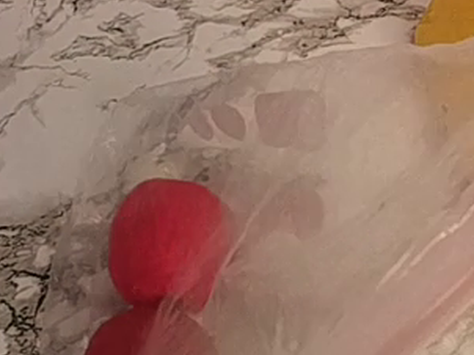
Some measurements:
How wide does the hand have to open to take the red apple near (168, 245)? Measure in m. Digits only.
0.065

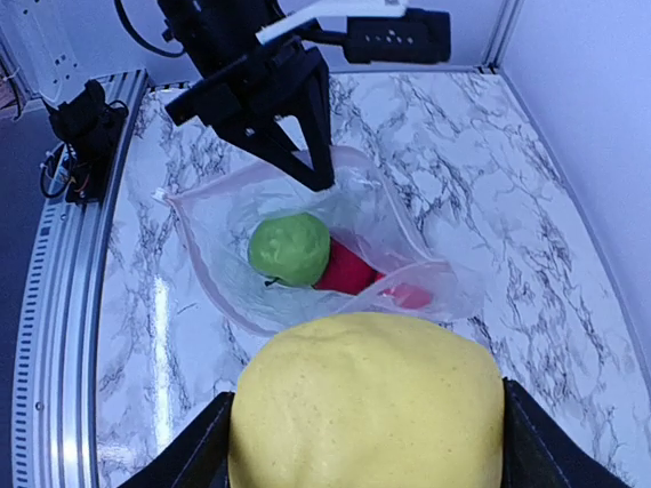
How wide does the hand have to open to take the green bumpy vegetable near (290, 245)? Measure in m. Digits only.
0.073

